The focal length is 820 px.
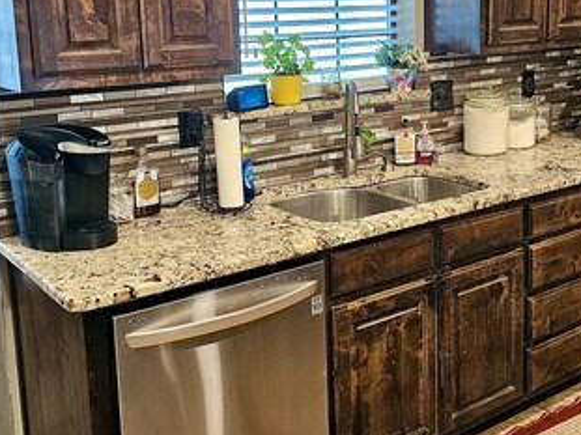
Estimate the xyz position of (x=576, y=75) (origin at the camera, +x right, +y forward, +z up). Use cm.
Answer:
(140, 385, 69)

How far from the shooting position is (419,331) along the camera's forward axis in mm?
2681

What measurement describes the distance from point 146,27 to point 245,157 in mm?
634

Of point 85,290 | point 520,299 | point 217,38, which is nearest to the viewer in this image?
point 85,290

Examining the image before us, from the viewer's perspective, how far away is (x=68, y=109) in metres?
2.57

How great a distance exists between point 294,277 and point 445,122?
142 centimetres

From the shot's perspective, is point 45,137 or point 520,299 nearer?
point 45,137

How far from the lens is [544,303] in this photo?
3.04m

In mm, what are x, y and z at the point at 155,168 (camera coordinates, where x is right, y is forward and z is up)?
(-433, 2757, 163)

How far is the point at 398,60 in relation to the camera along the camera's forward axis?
128 inches

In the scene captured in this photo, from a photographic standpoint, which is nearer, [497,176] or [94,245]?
[94,245]

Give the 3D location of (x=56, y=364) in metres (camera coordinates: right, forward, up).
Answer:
(-0.61, 2.32, -0.38)

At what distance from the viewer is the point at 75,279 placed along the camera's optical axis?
7.00 ft

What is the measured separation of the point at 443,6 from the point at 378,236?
126 cm

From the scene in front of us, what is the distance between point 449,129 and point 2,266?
72.5 inches

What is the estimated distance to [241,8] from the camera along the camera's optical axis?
118 inches

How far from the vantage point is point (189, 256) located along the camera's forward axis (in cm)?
225

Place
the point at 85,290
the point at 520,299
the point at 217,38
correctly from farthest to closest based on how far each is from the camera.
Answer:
the point at 520,299 > the point at 217,38 > the point at 85,290

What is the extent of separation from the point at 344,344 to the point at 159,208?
74cm

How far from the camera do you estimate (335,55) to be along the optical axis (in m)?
3.26

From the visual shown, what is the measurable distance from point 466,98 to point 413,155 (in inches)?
17.5

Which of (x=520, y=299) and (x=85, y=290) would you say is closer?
(x=85, y=290)

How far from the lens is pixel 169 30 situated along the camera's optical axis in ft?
7.92
